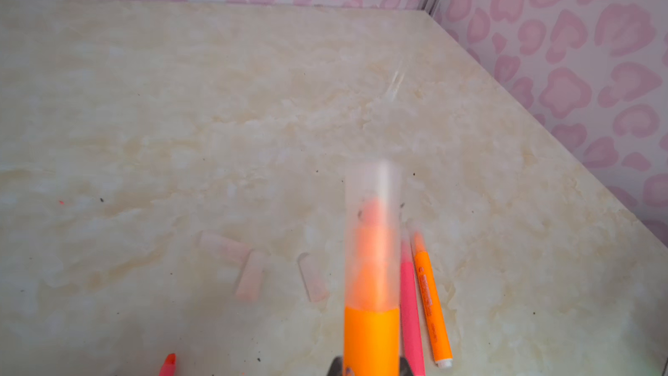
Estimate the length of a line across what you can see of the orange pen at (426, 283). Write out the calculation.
True span ≈ 13.9 cm
Edge pixels: (413, 221), (445, 367)
Apparent span = √((445 - 413)² + (367 - 221)²) = 149 px
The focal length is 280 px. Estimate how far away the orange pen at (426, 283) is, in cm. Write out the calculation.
Depth = focal length · true span / apparent span = 280 · 13.9 / 149 = 26.1 cm
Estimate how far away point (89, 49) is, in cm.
30.5
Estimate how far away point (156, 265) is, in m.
0.218
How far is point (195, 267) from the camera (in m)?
0.226
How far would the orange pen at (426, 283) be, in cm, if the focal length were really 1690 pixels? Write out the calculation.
Depth = focal length · true span / apparent span = 1690 · 13.9 / 149 = 157.7 cm
